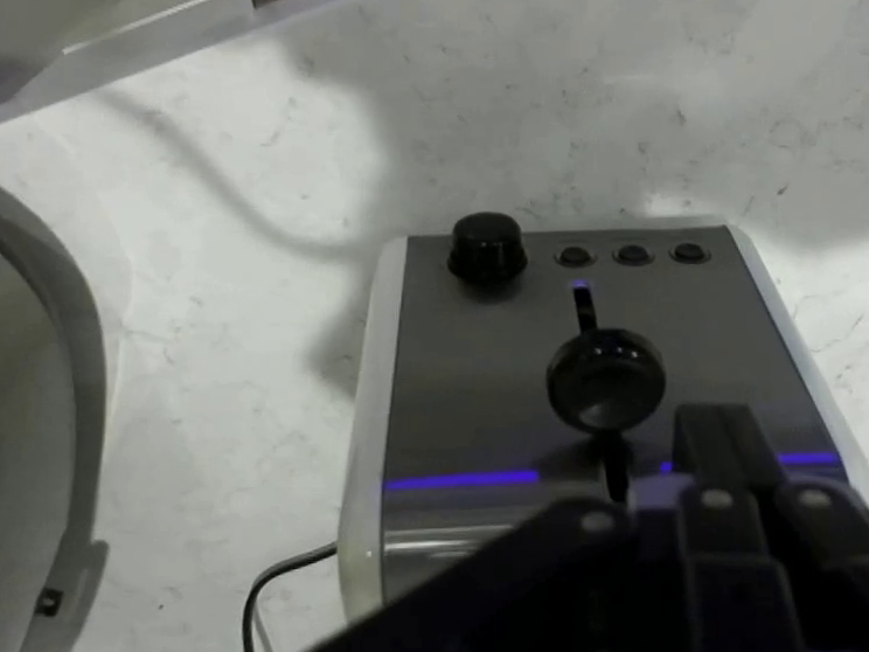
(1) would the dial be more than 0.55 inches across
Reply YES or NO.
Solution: YES
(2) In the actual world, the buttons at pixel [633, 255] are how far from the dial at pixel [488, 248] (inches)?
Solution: 2.3 inches
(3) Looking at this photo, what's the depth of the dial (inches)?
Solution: 11.9 inches
